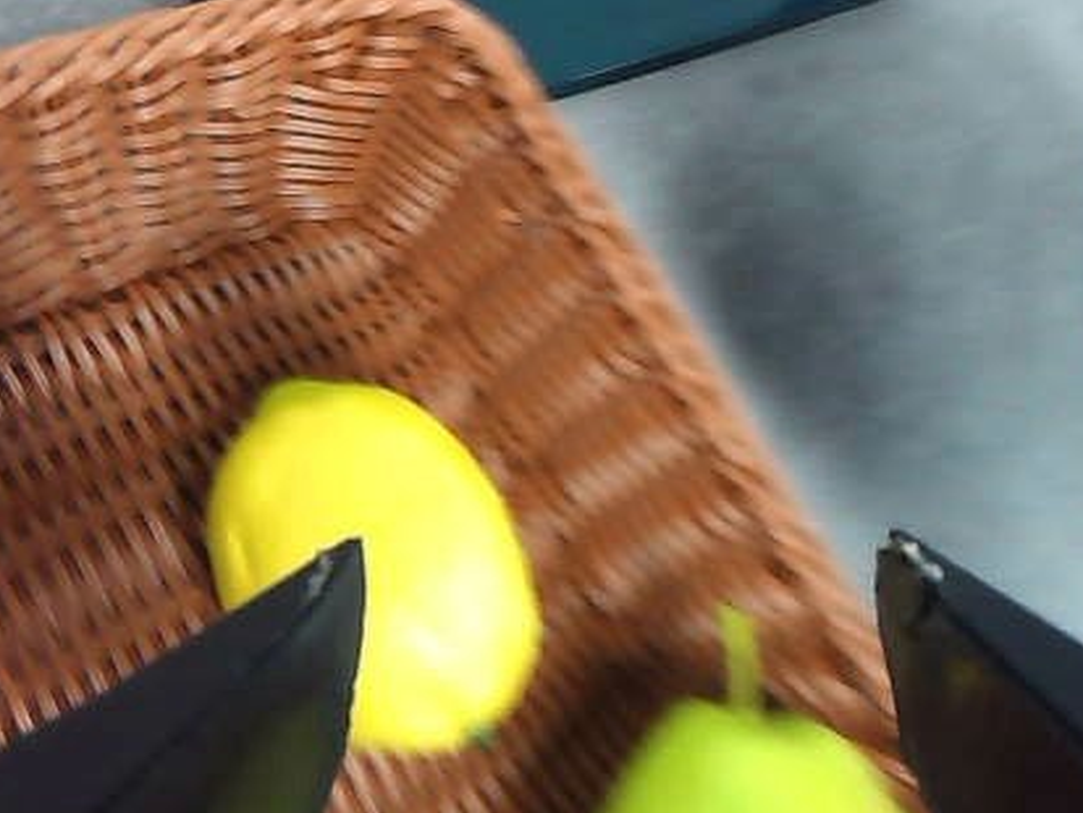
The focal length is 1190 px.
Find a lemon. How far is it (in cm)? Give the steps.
Position in the image: (334, 462)
Edge pixels: (249, 423), (511, 706)
Size in pixels = √((511 − 249)² + (706 − 423)²) = 386 px
Physical size ≈ 7.7 cm
Depth = focal length × physical size ÷ size in pixels = 1190 × 7.7 ÷ 386 = 23.7 cm
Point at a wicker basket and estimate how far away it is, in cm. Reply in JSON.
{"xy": [56, 253], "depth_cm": 26.6}
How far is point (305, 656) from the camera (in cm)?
10.7
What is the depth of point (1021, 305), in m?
0.420
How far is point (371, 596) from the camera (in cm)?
22.3
